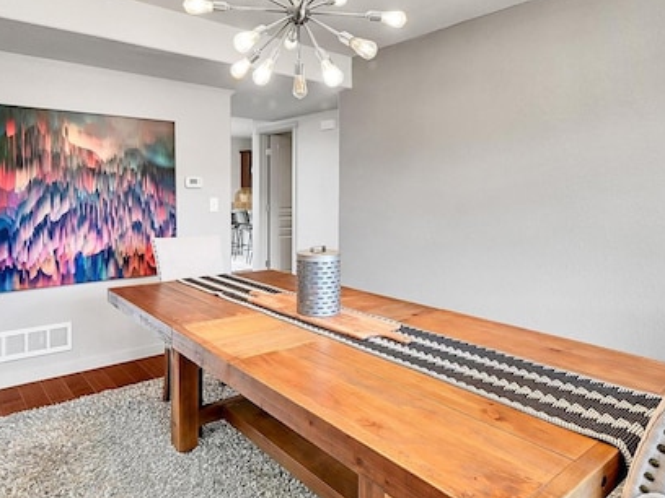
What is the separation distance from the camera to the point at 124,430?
2390 millimetres

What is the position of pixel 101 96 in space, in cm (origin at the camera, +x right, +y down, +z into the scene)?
(-160, -106, 314)

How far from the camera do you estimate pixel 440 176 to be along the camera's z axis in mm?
3234

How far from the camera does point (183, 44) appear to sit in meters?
2.85

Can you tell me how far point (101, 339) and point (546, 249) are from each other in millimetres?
2965

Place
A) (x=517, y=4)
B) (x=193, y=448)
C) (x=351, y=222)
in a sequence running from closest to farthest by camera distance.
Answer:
(x=193, y=448)
(x=517, y=4)
(x=351, y=222)

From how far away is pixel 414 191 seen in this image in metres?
3.39

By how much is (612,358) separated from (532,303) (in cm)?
147

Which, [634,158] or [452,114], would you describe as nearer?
[634,158]

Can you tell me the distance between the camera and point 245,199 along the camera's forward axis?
8.56m

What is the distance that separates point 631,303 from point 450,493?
2115 millimetres

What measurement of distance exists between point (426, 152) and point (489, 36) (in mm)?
810

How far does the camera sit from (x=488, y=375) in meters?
1.28

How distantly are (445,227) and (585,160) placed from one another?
933mm

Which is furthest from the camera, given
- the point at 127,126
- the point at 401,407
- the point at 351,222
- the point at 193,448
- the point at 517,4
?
the point at 351,222

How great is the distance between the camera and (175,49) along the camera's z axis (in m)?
2.82

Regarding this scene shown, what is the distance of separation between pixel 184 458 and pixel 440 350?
1386 millimetres

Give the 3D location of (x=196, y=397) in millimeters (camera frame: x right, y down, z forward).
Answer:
(-639, 690, 2205)

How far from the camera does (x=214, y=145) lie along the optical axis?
3.75 metres

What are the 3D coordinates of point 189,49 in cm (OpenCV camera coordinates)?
(-90, -126, 288)

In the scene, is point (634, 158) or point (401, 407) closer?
point (401, 407)

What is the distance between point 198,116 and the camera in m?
3.65

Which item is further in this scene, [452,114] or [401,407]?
[452,114]
